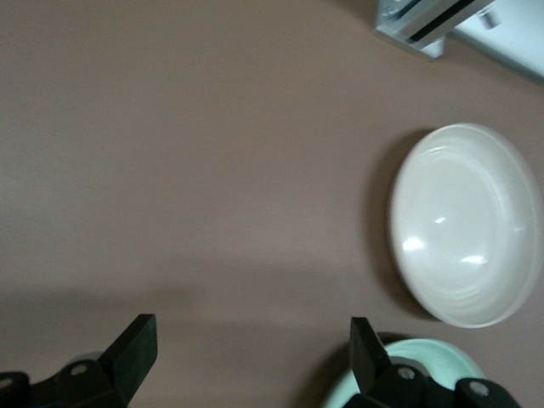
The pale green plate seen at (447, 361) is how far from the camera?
The z-distance from the camera to the pale green plate seen at (447, 361) is 308 mm.
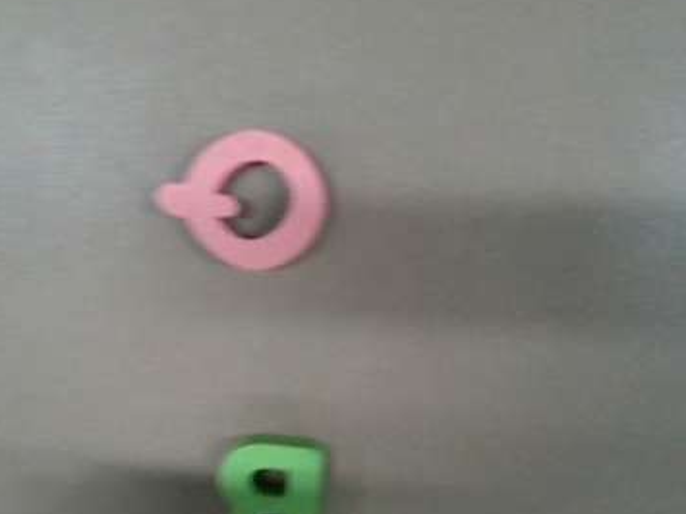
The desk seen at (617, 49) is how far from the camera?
The z-distance from the camera to the desk seen at (617, 49) is 186 mm.
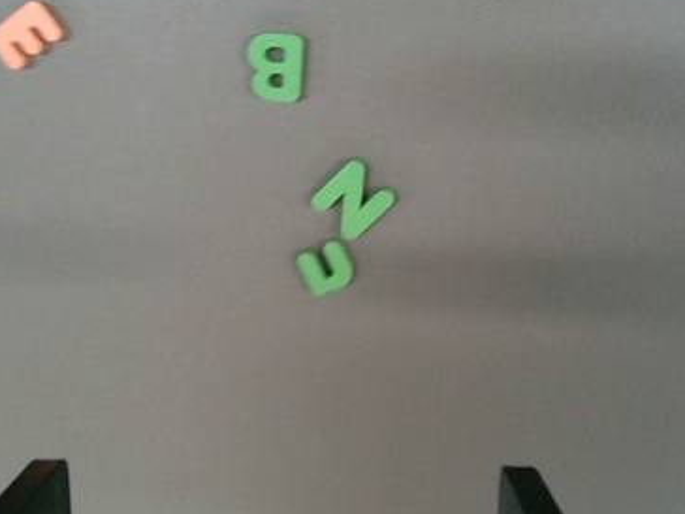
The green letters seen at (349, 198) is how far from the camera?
The z-distance from the camera to the green letters seen at (349, 198) is 355 mm.
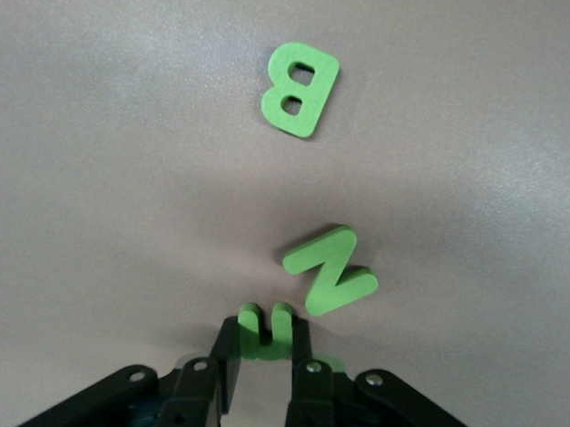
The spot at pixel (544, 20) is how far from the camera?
The z-distance from the camera to the spot at pixel (544, 20) is 128 mm.
